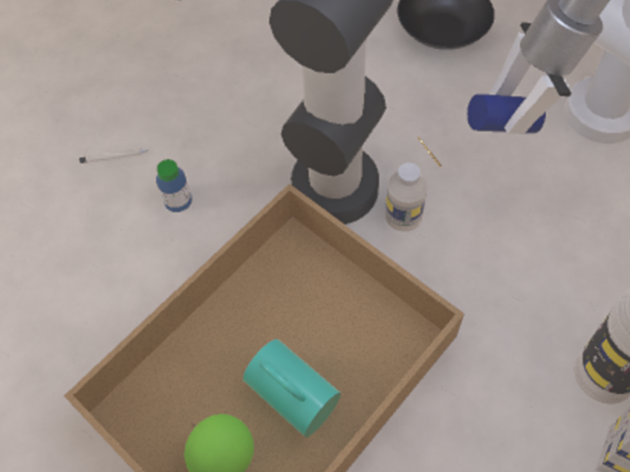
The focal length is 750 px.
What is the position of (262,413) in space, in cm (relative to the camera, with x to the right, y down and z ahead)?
(-6.7, 22.3, 97.8)

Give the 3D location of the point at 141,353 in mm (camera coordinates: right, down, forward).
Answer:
(-227, 153, 999)

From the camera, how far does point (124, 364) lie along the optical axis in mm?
979

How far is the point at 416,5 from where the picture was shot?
4.279ft

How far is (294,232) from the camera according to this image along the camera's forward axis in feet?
3.62

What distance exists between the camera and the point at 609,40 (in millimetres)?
1022

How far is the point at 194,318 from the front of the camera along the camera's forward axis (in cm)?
104.3

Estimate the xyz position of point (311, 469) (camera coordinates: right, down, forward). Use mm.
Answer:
(-5, 282, 943)

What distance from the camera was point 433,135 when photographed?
1.19 meters

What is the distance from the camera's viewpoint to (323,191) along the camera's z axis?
108.4 cm

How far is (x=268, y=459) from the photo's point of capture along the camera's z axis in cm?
95.0

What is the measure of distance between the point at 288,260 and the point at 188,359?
7.65 inches

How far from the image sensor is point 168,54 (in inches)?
50.73
